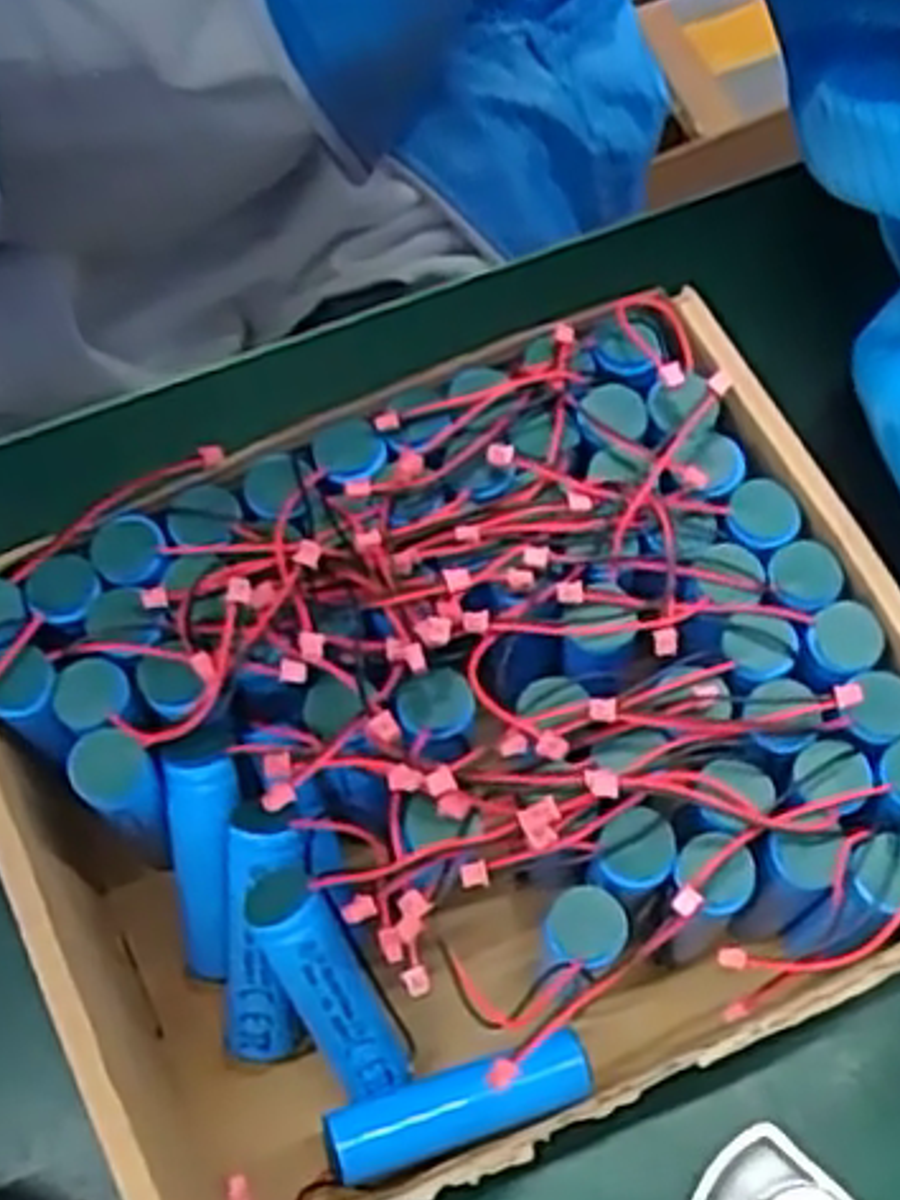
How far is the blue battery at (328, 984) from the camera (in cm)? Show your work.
Opposite edges: (265, 874), (389, 1093)
True size ≈ 4.7 cm
Size in pixels = √((389 − 265)² + (1093 − 874)²) = 252 px
Focal length ≈ 1430 px
Depth = focal length × true size / size in pixels = 1430 × 4.7 / 252 = 26.7 cm
